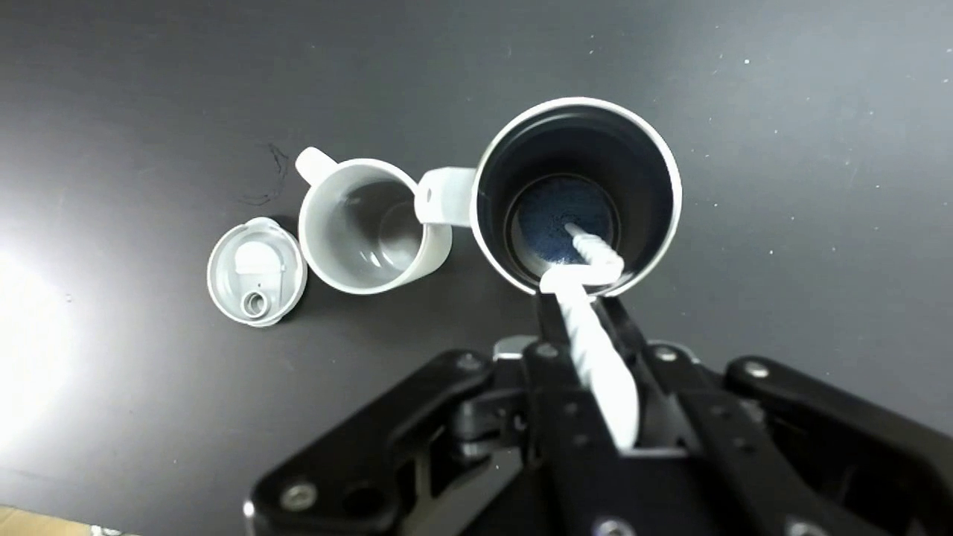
Could you estimate how far the small round lid is from the camera?
(1) 4.6 centimeters
(2) 10.0 centimeters
(3) 47.5 centimeters
(4) 21.8 centimeters
-> 3
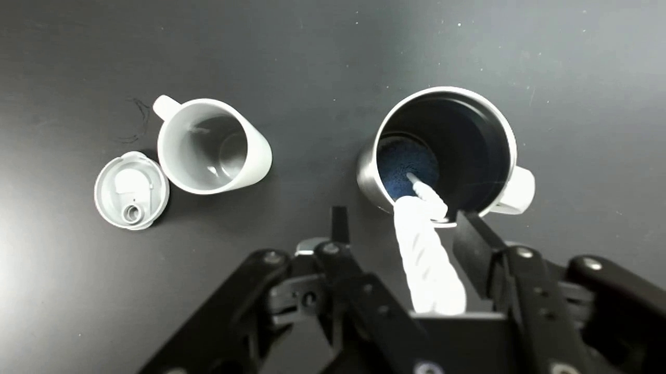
Could you estimate how far the small round lid is from the camera?
(1) 46.0 centimeters
(2) 21.2 centimeters
-> 1
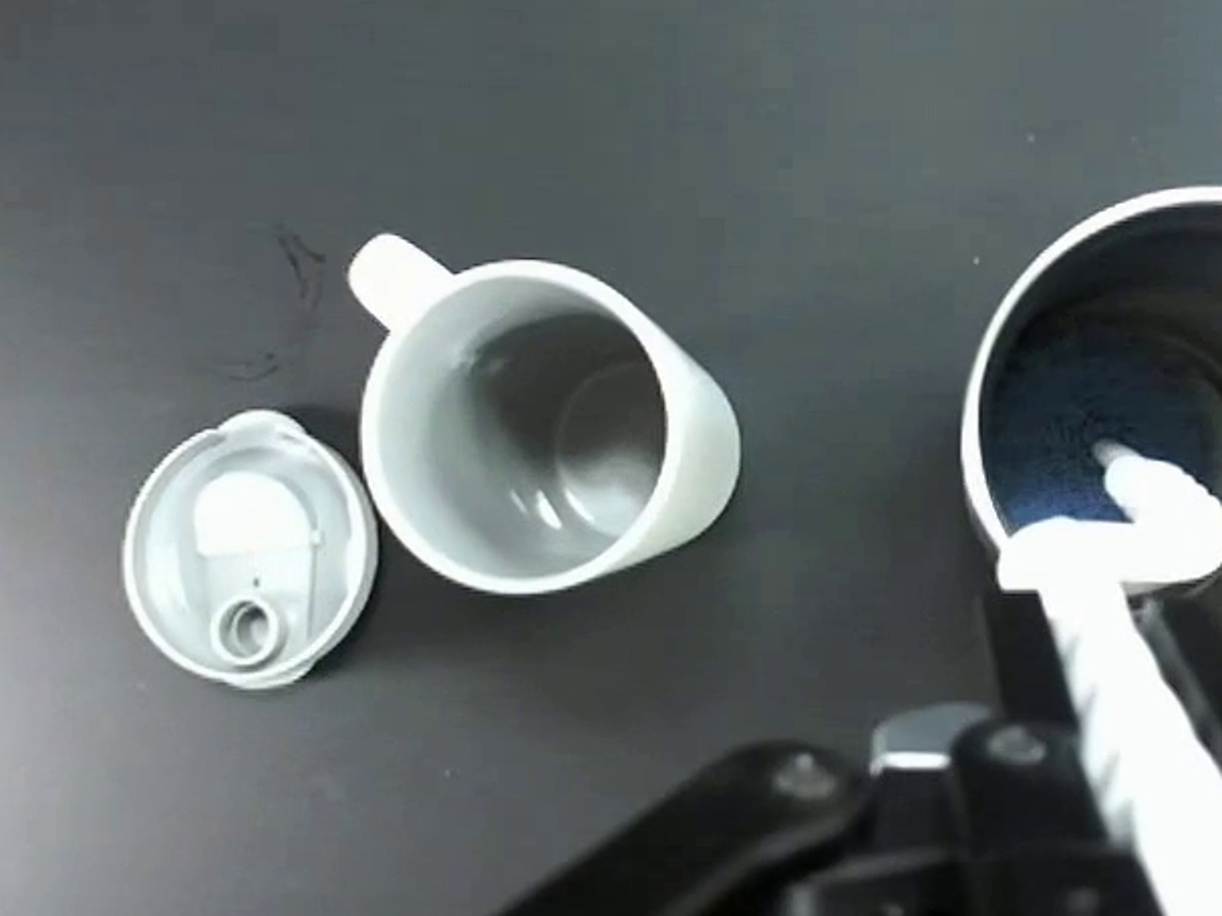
Could you estimate how far the cup near (552, 445) is from the camera?
(1) 49.6 centimeters
(2) 35.2 centimeters
-> 1
